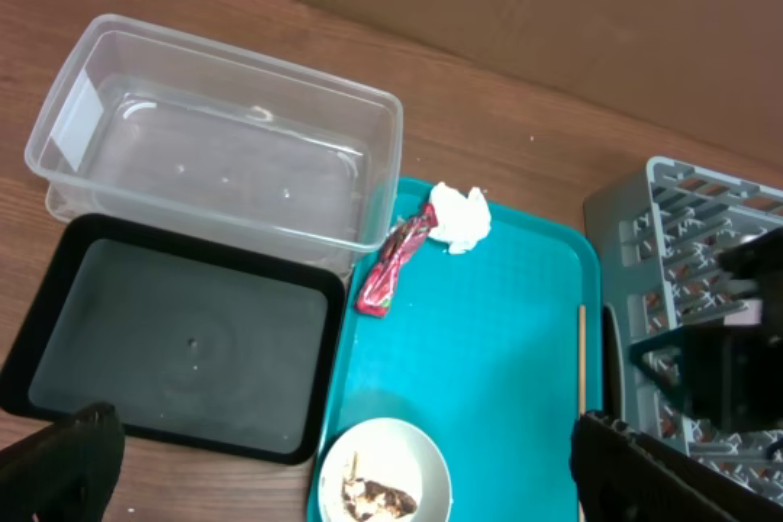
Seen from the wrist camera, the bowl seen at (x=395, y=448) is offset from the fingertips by 4.4 cm to the right.
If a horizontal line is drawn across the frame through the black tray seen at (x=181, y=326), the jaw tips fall below it.
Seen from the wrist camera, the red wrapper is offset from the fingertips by 5.9 cm to the right.
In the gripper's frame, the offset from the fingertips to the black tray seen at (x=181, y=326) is 16.3 cm to the left, 18.6 cm down and 31.2 cm forward.
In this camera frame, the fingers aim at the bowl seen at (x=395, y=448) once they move down.
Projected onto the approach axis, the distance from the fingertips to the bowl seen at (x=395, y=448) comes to 25.2 cm.
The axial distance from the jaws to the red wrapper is 39.9 cm.
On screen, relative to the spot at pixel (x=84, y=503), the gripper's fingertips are higher.
